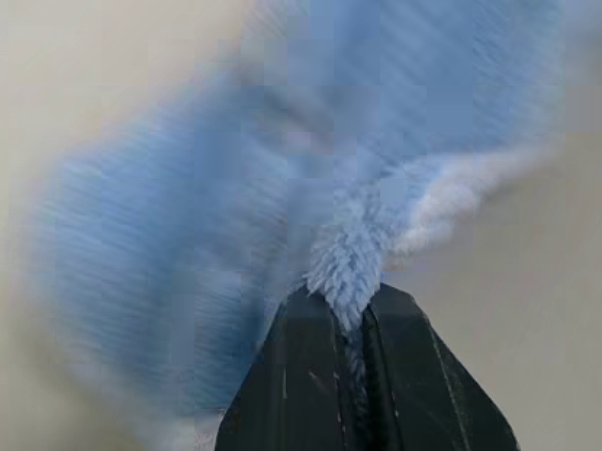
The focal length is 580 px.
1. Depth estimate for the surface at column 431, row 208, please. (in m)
About 0.097 m.
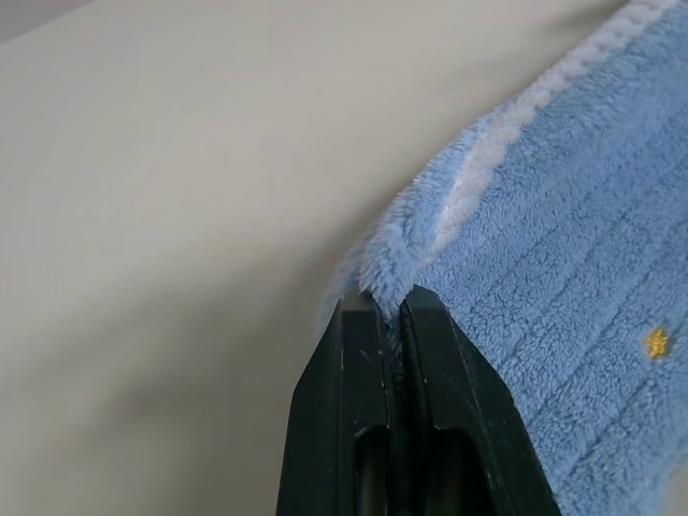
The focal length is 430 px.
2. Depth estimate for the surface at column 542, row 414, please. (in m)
About 0.096 m.
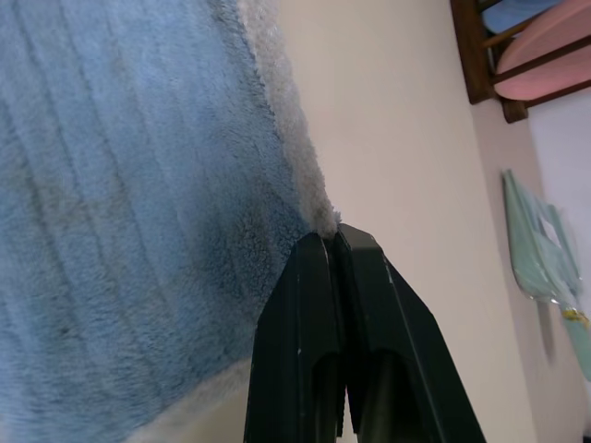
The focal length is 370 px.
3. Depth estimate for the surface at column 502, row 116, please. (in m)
About 0.437 m.
